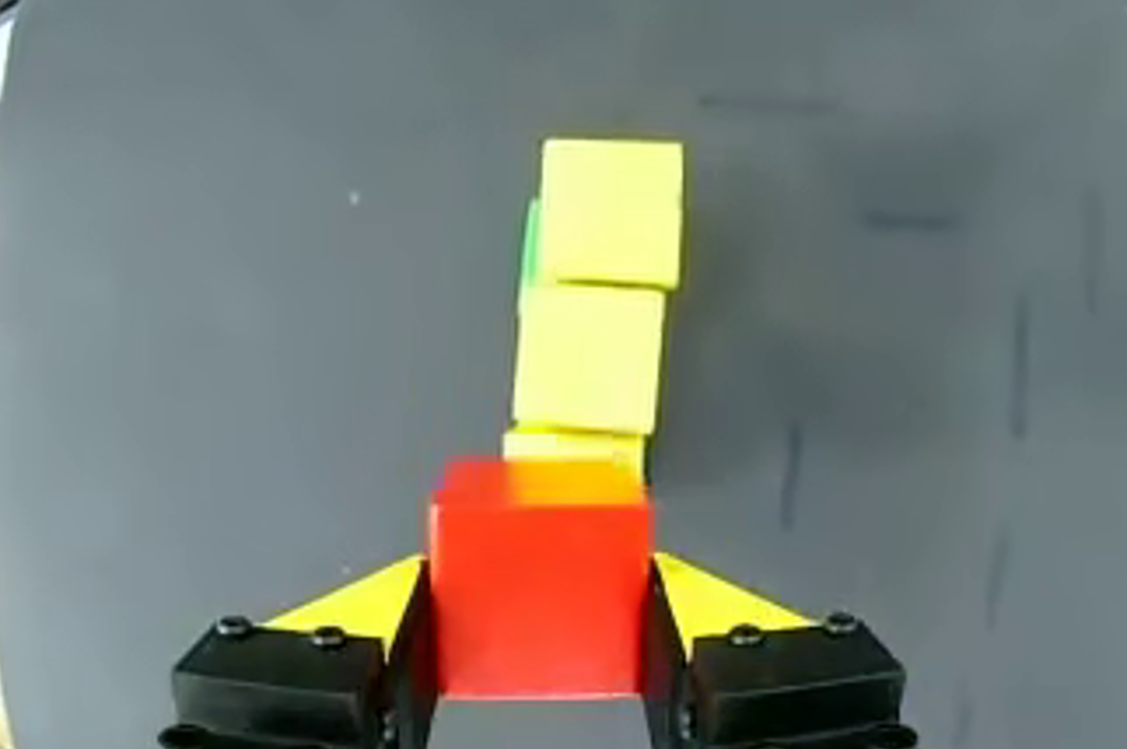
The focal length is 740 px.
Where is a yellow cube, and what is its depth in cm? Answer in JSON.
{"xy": [586, 376], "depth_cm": 15.6}
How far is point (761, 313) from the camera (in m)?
0.24
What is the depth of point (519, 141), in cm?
25.1
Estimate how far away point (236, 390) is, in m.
0.26
